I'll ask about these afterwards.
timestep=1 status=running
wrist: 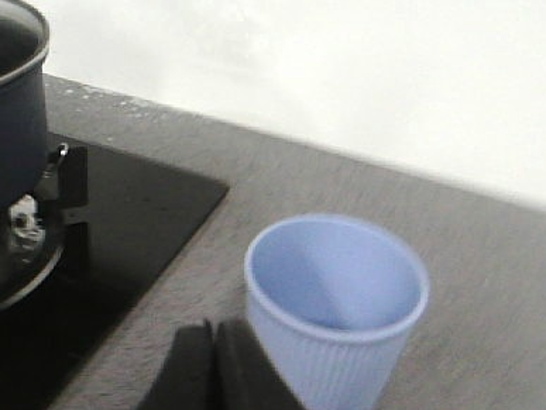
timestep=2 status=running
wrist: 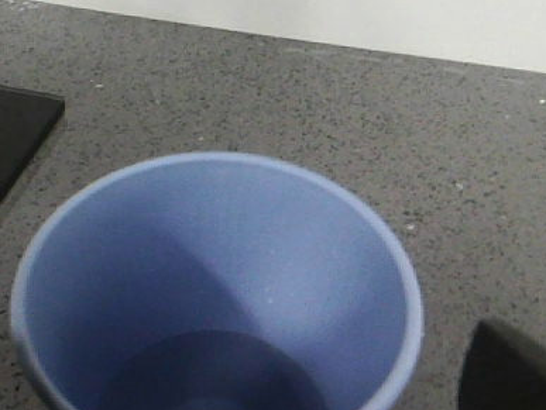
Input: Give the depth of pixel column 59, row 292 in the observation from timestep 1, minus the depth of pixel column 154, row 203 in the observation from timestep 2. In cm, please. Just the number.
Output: 24.5
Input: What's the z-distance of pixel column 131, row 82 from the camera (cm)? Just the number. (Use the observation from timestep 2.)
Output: 37.8
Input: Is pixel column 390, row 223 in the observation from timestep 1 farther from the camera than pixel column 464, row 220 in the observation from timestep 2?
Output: Yes
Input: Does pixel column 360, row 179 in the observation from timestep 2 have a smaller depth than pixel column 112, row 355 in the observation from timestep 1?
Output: Yes
